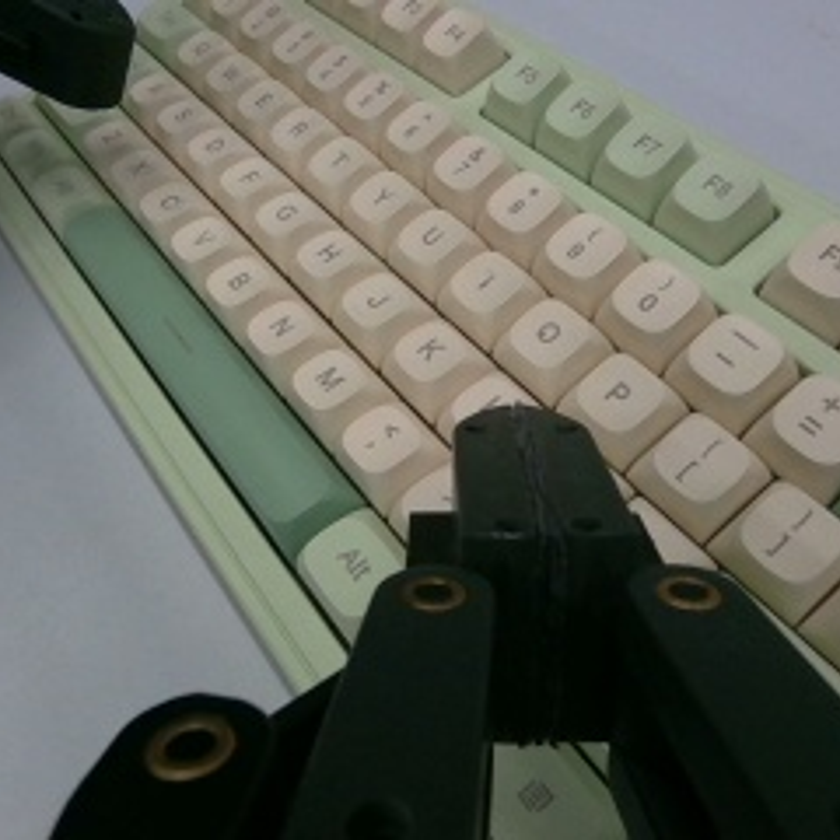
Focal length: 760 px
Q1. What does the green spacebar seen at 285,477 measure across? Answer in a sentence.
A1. My estimate is 18 mm.

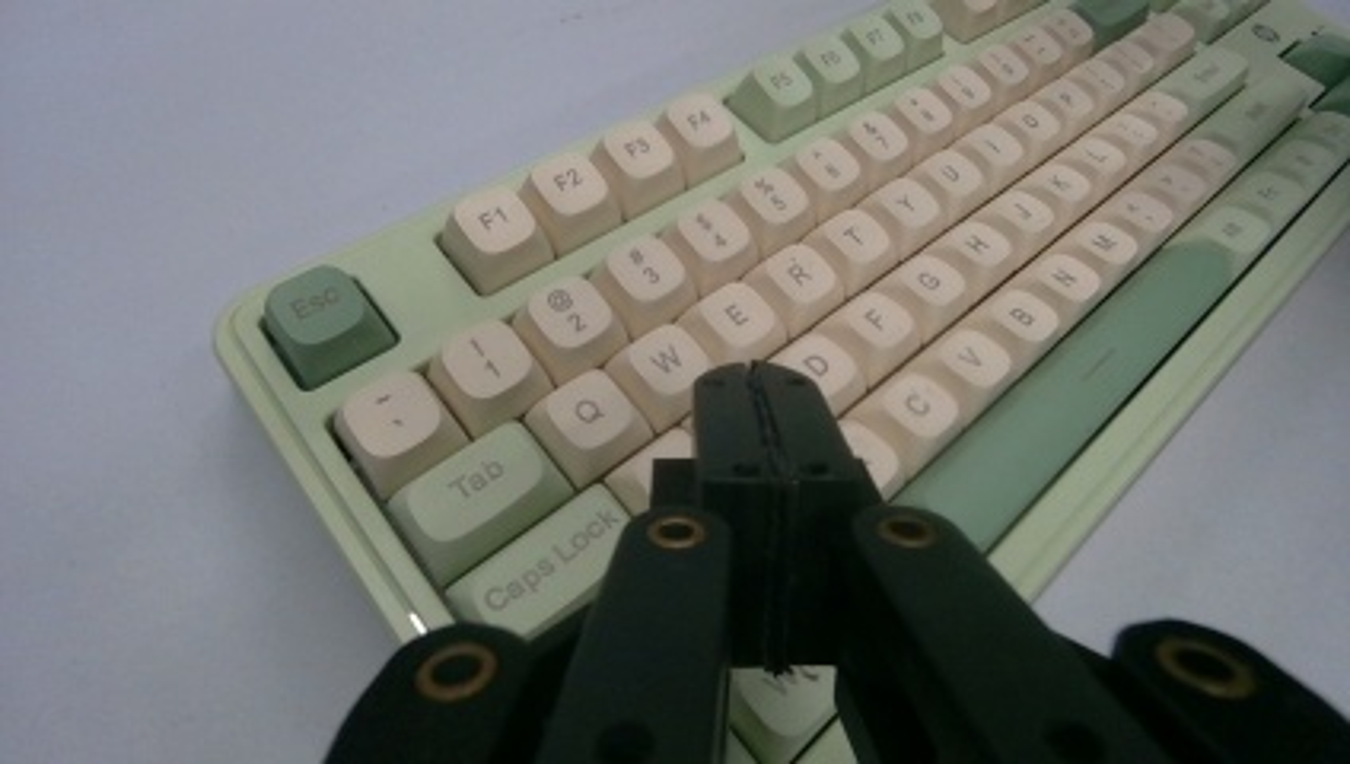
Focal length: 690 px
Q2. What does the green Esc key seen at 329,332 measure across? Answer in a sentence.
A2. My estimate is 17 mm.

